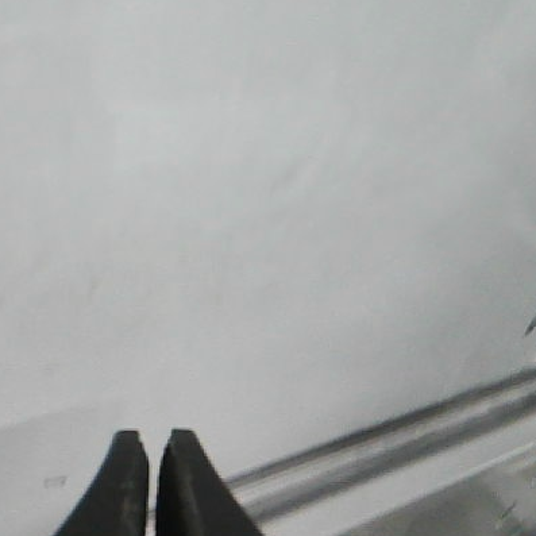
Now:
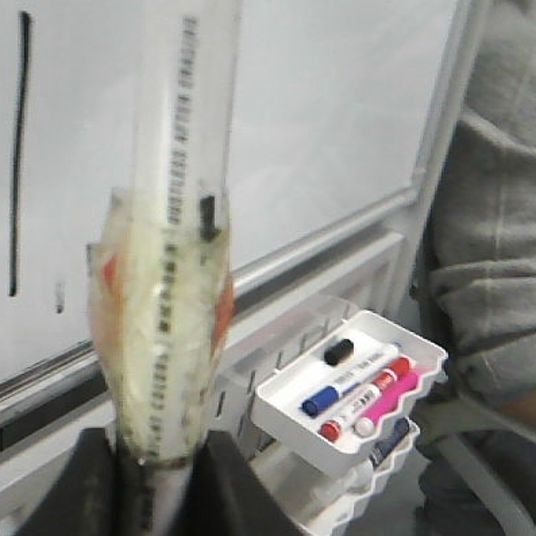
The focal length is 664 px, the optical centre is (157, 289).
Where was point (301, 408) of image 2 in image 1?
out of view
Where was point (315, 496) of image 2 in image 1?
out of view
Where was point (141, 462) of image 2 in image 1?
moved
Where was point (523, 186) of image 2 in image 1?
out of view
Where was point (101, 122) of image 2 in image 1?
out of view
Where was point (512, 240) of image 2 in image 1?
out of view
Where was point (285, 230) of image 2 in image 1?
out of view
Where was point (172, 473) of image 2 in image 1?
moved
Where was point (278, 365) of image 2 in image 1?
out of view
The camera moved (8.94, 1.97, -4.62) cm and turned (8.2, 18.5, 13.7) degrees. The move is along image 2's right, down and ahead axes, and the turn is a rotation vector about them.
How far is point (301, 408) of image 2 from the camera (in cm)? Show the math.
Same point in image 1: out of view, so can't triangulate
Depth by eye ≈ 53.6 cm
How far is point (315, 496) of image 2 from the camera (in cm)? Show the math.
Same point in image 1: out of view, so can't triangulate
Depth by eye ≈ 55.9 cm
